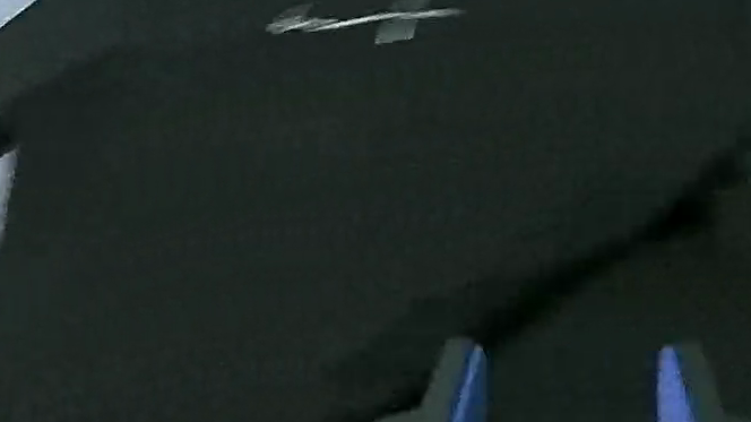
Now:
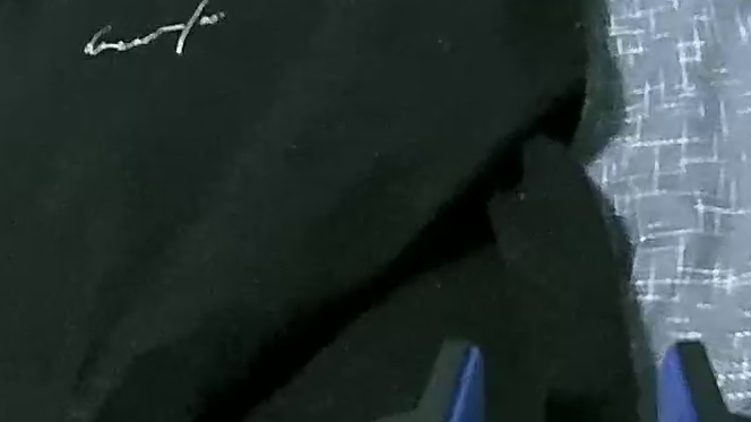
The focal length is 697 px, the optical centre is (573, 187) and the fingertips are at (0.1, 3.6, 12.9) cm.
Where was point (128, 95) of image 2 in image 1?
[304, 76]
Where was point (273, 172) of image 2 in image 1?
[459, 168]
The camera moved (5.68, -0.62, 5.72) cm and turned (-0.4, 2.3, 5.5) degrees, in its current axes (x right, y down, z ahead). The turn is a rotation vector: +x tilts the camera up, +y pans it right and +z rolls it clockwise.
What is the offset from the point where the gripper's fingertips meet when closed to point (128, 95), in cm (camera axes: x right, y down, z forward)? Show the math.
In image 1: (304, 76)
Lens distortion: too large to triangulate
Depth ≈ 25.0 cm
Right of the camera ≈ -18.9 cm
Down from the camera ≈ -3.9 cm
From the fingertips = (right, down, depth) - fingertips = (-18.9, -3.9, 25.0) - (0.1, 3.6, 12.9) = (-19.0, -7.5, 12.1) cm
Between the fingers? no
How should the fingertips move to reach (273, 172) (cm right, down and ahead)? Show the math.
In image 1: (459, 168)
Lens distortion: too large to triangulate
Depth ≈ 20.9 cm
Right of the camera ≈ -9.6 cm
Down from the camera ≈ -0.5 cm
From the fingertips = (right, down, depth) - fingertips = (-9.6, -0.5, 20.9) - (0.1, 3.6, 12.9) = (-9.7, -4.1, 8.0) cm
Between the fingers? no
